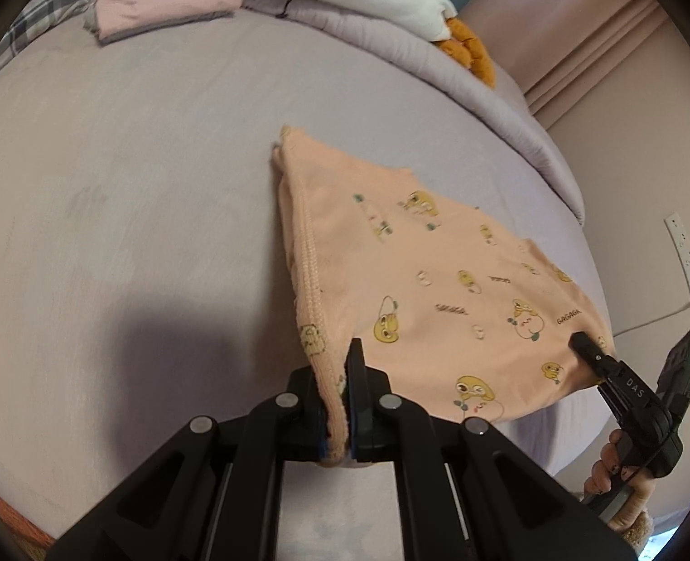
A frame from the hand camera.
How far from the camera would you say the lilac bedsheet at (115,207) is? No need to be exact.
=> The camera is 128 mm from the lilac bedsheet at (115,207).
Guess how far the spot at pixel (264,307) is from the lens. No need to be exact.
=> About 153 mm.
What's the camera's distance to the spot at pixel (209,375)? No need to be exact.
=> Maybe 124 mm.
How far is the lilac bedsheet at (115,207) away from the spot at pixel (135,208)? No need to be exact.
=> I get 16 mm.
